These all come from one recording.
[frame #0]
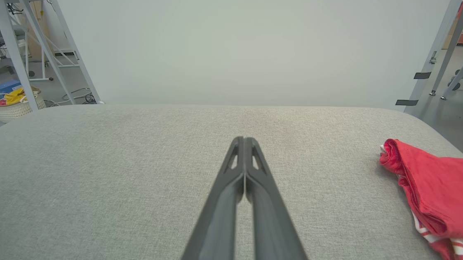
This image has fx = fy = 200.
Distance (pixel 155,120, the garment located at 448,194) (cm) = 50.1
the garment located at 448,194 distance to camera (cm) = 23.3
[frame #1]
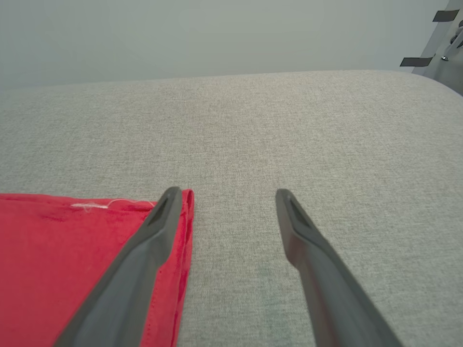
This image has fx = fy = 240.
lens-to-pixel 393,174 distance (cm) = 20.2
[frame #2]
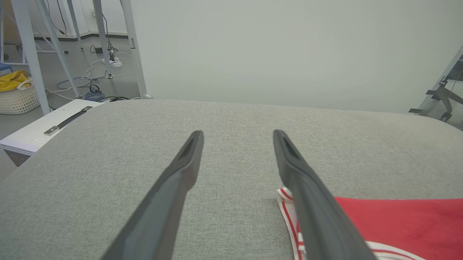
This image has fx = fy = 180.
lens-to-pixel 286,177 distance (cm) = 8.3
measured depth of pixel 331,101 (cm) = 72.7
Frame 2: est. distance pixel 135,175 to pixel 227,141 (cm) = 15.9
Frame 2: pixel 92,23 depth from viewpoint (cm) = 248.0
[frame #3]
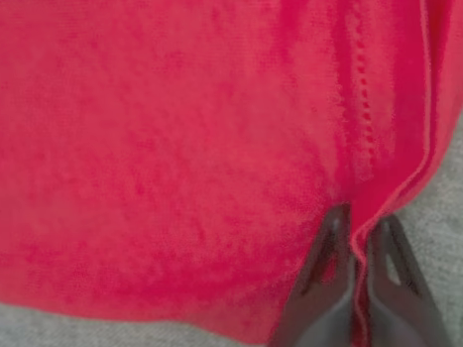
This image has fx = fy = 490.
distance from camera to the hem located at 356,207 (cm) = 8.9
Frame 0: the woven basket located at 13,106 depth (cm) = 122.2
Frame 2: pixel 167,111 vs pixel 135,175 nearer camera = pixel 135,175
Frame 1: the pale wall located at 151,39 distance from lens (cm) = 48.2
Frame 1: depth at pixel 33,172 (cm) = 19.7
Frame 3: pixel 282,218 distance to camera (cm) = 9.7
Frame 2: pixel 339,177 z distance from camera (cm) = 27.6
